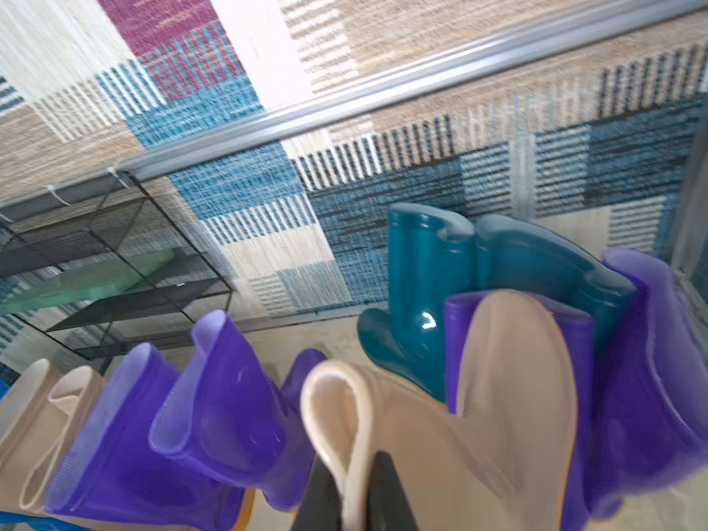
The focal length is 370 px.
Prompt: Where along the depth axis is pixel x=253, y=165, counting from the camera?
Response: Roughly 60 centimeters.

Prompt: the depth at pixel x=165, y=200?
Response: Roughly 66 centimeters.

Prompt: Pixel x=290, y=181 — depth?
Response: Roughly 61 centimeters.

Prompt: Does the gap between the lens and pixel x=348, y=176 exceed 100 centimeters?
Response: No.

